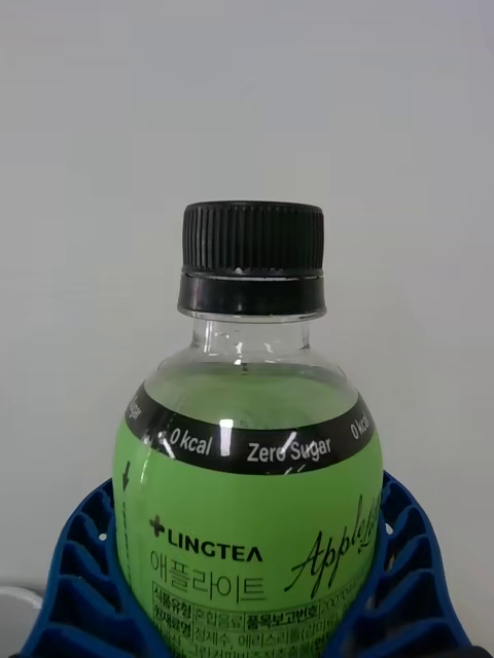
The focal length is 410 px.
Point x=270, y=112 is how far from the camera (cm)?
24 cm
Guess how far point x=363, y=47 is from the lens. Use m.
0.24 m
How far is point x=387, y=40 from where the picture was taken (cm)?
24 cm
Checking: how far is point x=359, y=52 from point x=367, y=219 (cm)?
10 cm
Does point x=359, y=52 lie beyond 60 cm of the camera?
no
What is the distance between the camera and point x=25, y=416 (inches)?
10 in
